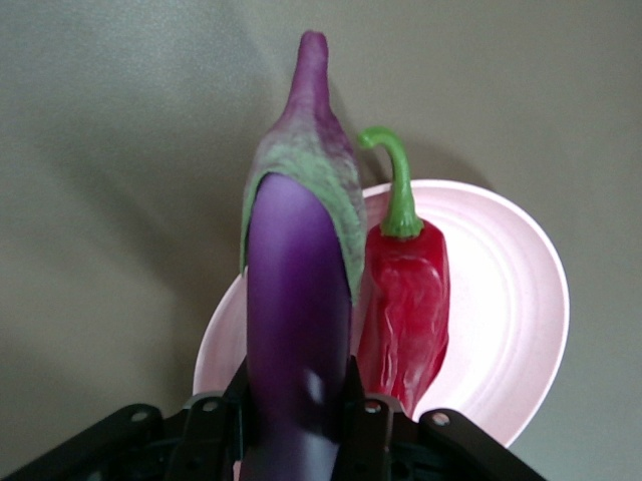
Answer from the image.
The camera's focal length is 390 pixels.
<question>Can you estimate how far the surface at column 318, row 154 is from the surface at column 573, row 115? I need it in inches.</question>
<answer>roughly 7 in</answer>
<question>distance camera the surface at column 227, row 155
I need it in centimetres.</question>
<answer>roughly 17 cm</answer>
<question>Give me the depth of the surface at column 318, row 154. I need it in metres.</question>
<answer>roughly 0.10 m</answer>
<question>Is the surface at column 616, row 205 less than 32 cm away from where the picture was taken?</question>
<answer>yes</answer>
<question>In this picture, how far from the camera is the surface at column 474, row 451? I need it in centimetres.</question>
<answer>roughly 10 cm</answer>
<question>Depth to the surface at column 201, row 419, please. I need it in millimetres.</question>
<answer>roughly 107 mm</answer>
